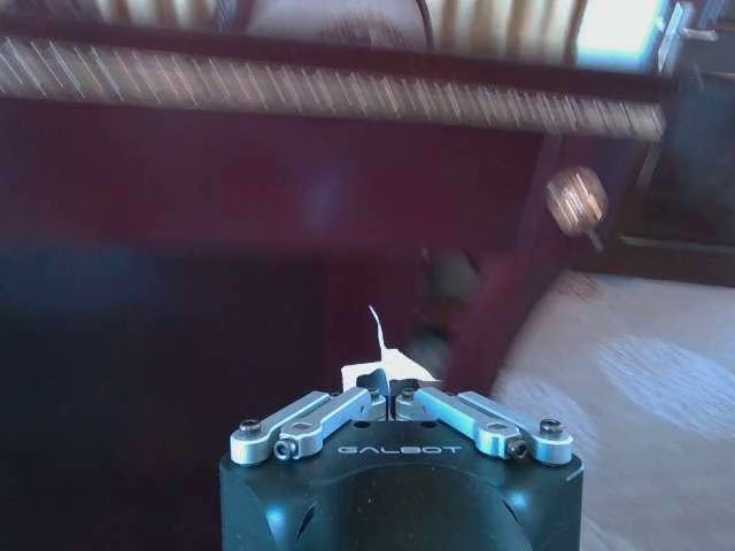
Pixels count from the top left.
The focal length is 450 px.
Input: How far into the scene is the spot at (x=704, y=276), counting from the camera?
Options: 5.8 ft | 2.1 ft | 3.4 ft | 9.7 ft
Output: 5.8 ft
Input: How far does the camera sit from the spot at (x=664, y=276)?
Options: 3.6 ft | 9.3 ft | 5.8 ft | 14.8 ft
Output: 5.8 ft
Input: Could you check if the spot at (x=625, y=262) is closer to the camera than 3.8 ft?
Options: Yes | No
Output: No
Input: Kindly provide the distance between the spot at (x=625, y=262) and the spot at (x=704, y=276).
Options: 1.1 ft | 0.6 ft
Output: 1.1 ft
